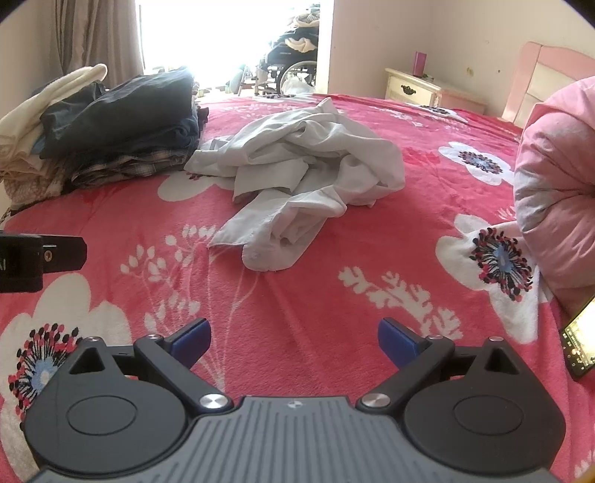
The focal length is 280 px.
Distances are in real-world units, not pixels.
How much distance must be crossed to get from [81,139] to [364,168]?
44.7cm

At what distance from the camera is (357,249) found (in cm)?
30.1

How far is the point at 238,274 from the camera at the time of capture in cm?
26.7

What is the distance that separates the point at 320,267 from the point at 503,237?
28.9cm

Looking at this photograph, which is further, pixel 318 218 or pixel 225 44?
pixel 225 44

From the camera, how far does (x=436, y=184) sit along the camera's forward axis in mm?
431

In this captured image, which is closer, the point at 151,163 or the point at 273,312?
the point at 273,312

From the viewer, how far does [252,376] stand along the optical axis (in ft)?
0.65

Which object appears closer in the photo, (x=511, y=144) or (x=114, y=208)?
(x=114, y=208)

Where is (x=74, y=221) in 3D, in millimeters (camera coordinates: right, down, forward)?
(-343, -57, 331)

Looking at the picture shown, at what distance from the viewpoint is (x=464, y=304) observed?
0.25 meters

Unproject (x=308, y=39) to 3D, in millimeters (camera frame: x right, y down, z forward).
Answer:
(95, -1563, 1541)

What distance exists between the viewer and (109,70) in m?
1.05

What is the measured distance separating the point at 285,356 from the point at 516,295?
0.28 m

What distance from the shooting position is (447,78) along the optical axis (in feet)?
4.32

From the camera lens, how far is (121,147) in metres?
0.38

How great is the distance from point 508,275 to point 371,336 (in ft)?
0.72

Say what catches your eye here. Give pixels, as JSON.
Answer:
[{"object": "pink pillow", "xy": [550, 186]}, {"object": "phone", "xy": [580, 340]}]
